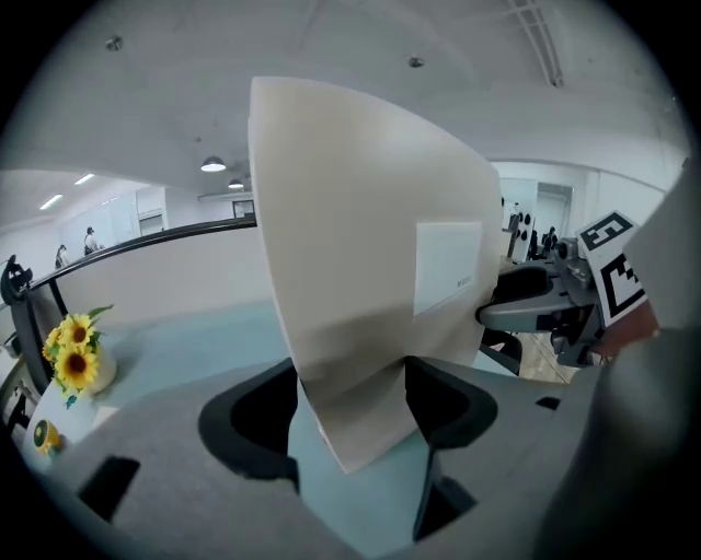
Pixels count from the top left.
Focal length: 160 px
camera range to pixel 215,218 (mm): 5218
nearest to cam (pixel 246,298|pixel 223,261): pixel 223,261
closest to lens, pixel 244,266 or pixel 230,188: pixel 244,266
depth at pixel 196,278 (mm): 388
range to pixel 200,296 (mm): 409
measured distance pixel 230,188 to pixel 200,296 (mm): 6845
